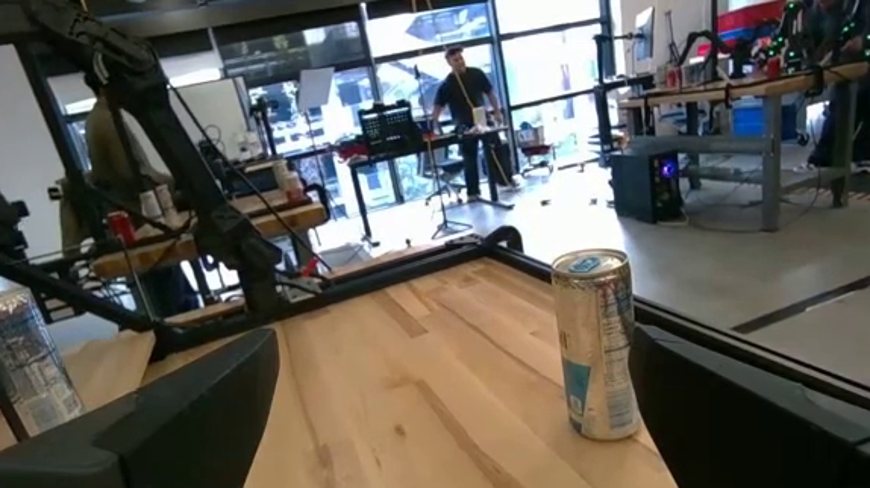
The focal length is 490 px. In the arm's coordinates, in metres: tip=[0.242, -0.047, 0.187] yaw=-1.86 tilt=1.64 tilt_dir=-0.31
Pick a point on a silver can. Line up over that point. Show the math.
Silver can: at (591, 272)
Spot straight below the gripper: below the image
Offset right in the image ≈ 0.095 m
Offset up in the image ≈ 0.212 m
Image right, in the arm's axes = (cos(yaw), sin(yaw)) = (cos(-1.86), sin(-1.86)) = (-0.285, -0.958)
Image up, in the arm's axes = (-sin(yaw), cos(yaw)) = (0.958, -0.285)
Move = offset right × image right + offset up × image up = 0.095 × (-0.285, -0.958) + 0.212 × (0.958, -0.285) = (0.176, -0.151) m
Target = tip + move = (0.242, -0.047) + (0.176, -0.151) = (0.418, -0.198) m
Distance to move = √(0.176² + (-0.151)²) = 0.232 m
Already lined up (within 0.02 m)? 0.232 ≥ 0.02, so no
